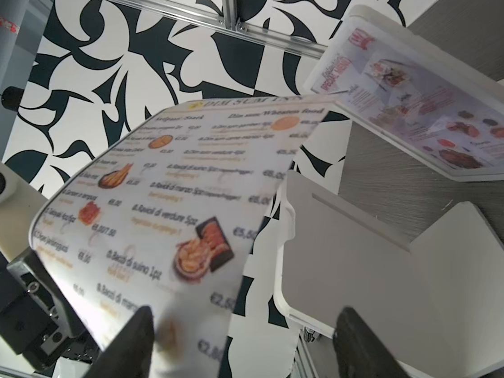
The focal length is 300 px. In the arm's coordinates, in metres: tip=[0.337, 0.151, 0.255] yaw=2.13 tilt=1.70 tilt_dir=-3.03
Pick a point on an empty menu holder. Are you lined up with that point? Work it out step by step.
Empty menu holder: pixel (398, 272)
Spot straight below the gripper: (256, 320)
Error right in the picture ≈ -0.031 m (as if seen from straight overhead; perspective puts the point's pixel right of the landing spot)
Error up in the picture ≈ 0.245 m
Picture right, in the arm's axes = (cos(yaw), sin(yaw)) = (cos(2.13), sin(2.13)) = (-0.531, 0.848)
Picture up, in the arm's axes = (-sin(yaw), cos(yaw)) = (-0.848, -0.531)
Move = error right × picture right + error up × picture up = -0.031 × (-0.531, 0.848) + 0.245 × (-0.848, -0.531) = (-0.191, -0.156) m
Target = tip + move = (0.337, 0.151) + (-0.191, -0.156) = (0.146, -0.005) m
Distance to move = √((-0.191)² + (-0.156)²) = 0.247 m
Lined up (within 0.02 m)? 0.247 ≥ 0.02, so no
